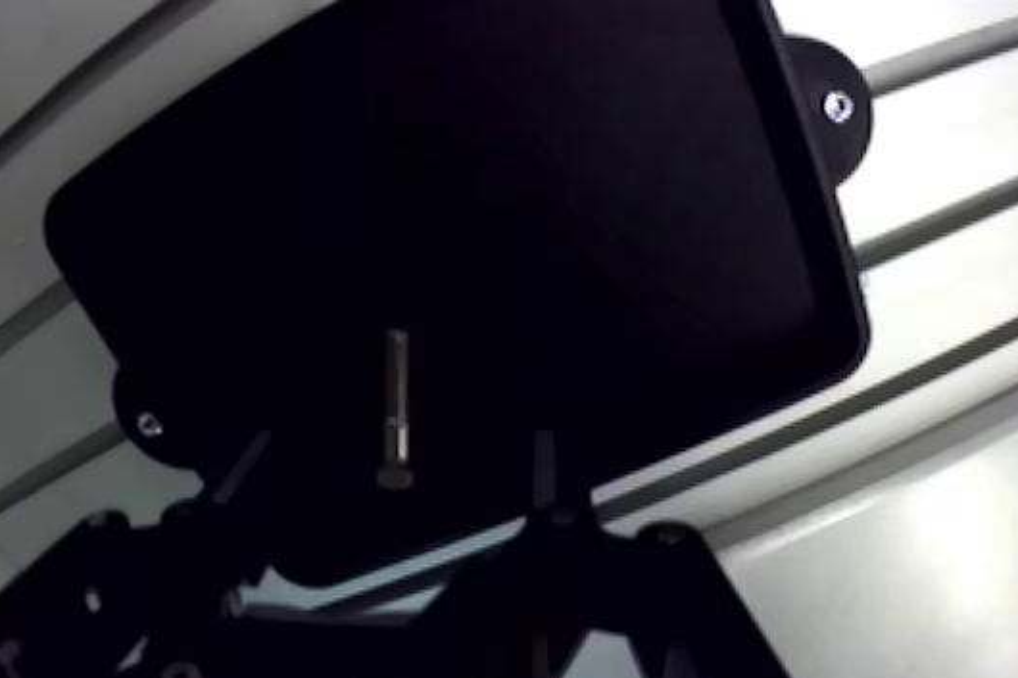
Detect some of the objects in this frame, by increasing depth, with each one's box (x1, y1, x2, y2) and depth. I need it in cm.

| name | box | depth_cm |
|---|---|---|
| metal bolt | [822, 90, 855, 125] | 17.4 |
| black plastic tray | [46, 0, 868, 584] | 18.9 |
| metal bolt | [376, 328, 413, 492] | 20.6 |

